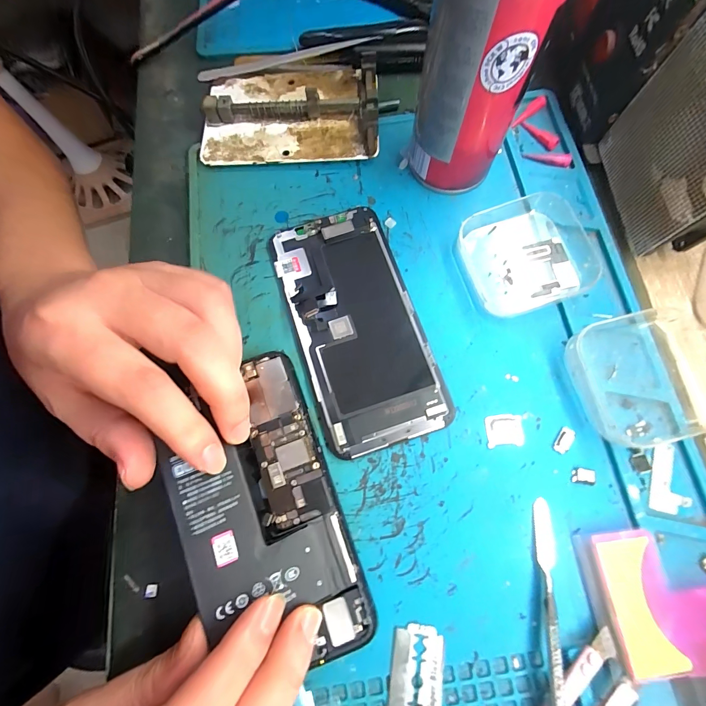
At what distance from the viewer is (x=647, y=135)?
7.23 inches

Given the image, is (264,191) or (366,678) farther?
(264,191)

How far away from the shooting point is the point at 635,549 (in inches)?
6.15

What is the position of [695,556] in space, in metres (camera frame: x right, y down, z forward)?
(0.156, 0.093, 0.159)

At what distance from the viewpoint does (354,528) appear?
171mm

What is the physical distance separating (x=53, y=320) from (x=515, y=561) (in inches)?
8.86

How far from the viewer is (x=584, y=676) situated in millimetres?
145

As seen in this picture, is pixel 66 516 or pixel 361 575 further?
pixel 66 516

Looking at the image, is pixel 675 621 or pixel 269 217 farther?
pixel 269 217

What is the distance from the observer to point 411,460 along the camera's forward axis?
17.9 cm

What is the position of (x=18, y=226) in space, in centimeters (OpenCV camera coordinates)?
(-19.9, -7.5, 20.8)

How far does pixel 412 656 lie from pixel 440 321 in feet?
0.528

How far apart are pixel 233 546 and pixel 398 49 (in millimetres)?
316

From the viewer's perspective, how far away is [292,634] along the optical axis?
0.462 feet

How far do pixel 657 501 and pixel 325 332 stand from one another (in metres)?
0.187

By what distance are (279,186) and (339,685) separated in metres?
0.268

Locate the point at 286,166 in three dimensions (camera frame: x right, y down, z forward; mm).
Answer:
(-44, -121, 227)

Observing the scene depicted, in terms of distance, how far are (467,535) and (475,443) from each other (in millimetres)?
44

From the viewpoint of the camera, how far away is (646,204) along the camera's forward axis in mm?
192

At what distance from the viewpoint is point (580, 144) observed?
8.67 inches

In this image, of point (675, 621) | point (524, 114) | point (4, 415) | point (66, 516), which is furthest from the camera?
point (524, 114)

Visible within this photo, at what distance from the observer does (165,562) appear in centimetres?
17.2

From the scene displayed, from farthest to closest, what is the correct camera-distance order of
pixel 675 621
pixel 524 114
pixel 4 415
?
pixel 524 114 > pixel 4 415 > pixel 675 621
